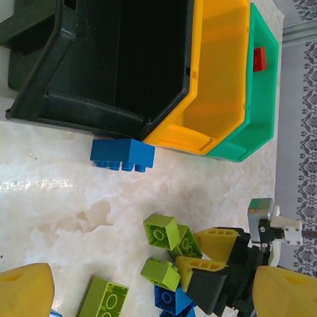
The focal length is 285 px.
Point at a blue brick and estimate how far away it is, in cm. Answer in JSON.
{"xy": [121, 153], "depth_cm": 23.2}
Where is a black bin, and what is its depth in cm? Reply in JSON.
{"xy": [44, 82], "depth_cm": 15.8}
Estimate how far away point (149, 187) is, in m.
0.324
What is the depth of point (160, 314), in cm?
35.5
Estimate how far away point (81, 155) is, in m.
0.248
